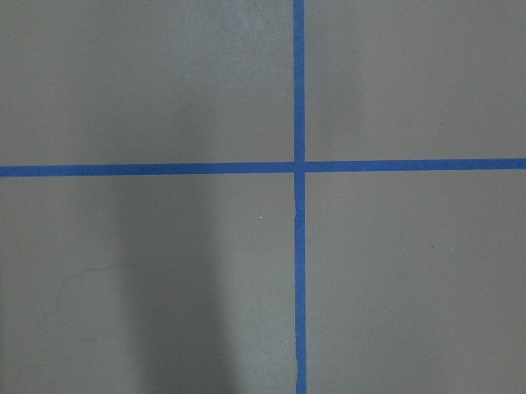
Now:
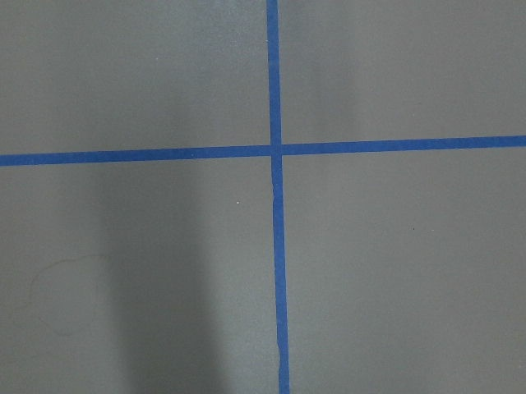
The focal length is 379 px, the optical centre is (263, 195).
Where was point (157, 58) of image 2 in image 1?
[186, 76]
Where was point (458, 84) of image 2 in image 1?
[479, 107]
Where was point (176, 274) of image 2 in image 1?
[198, 285]
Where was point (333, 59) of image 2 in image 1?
[357, 80]
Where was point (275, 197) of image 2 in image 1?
[297, 213]
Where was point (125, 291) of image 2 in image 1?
[148, 301]
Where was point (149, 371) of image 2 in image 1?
[169, 379]
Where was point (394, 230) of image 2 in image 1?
[413, 247]
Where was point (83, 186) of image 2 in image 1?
[111, 198]
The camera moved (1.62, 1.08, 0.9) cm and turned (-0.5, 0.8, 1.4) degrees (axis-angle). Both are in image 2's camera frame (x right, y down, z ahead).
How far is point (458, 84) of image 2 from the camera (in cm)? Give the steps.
Match in image 1: (479, 107)
Lens distortion: small
With the camera's turn undone = (479, 107) rotated by (0.5, -0.8, -1.4) degrees = (470, 99)
Disparity in y = 99 - 84 = 15 px
Pixels from centre = 99 - 195 = -96 px
Depth = (focal length × move down - pixels from centre × move ahead) / disparity = (379 × 1.08 - (-96) × 0.9) / 15 = (409.32 - (-86.4)) / 15 = 495.72 / 15 = 33.0 cm
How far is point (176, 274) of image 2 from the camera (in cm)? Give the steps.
Match in image 1: (198, 285)
Lens distortion: small
With the camera's turn undone = (198, 285) rotated by (0.5, -0.8, -1.4) degrees = (195, 283)
Disparity in x = 195 - 176 = 19 px
Pixels from centre = 195 - 263 = -68 px
Depth = (focal length × move right - pixels from centre × move ahead) / disparity = (379 × 1.62 - (-68) × 0.9) / 19 = (613.98 - (-61.2)) / 19 = 675.18 / 19 = 35.5 cm
